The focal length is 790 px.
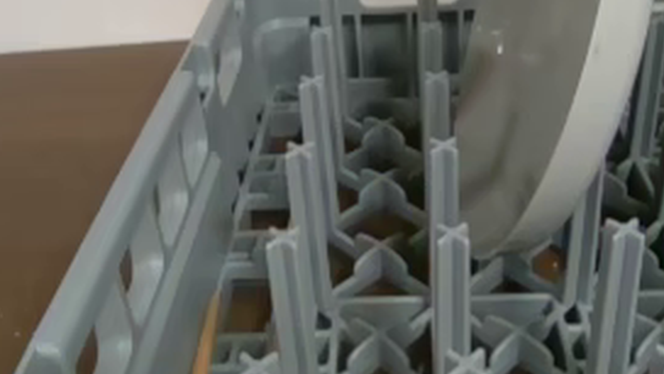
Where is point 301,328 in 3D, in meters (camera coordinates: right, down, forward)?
(-0.010, 0.046, 0.269)

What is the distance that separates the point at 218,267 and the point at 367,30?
187 mm

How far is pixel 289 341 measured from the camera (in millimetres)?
270

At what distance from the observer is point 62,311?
0.222m

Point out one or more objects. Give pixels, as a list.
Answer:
- smooth round plate (570, 25)

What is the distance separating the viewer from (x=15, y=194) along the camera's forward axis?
0.462 metres

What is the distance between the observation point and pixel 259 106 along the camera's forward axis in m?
0.465

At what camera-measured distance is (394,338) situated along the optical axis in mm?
322

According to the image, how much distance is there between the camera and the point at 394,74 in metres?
0.473

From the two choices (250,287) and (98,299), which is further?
(250,287)

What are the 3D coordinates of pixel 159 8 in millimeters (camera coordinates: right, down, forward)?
(-132, -138, 609)

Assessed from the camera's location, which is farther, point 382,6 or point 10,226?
point 382,6

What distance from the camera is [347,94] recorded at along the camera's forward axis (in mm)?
467

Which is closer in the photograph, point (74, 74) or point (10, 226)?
point (10, 226)

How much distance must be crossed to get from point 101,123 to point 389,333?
0.282 m

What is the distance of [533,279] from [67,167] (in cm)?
28.6

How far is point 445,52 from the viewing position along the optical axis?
468 mm

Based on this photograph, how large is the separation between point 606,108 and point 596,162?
0.066ft
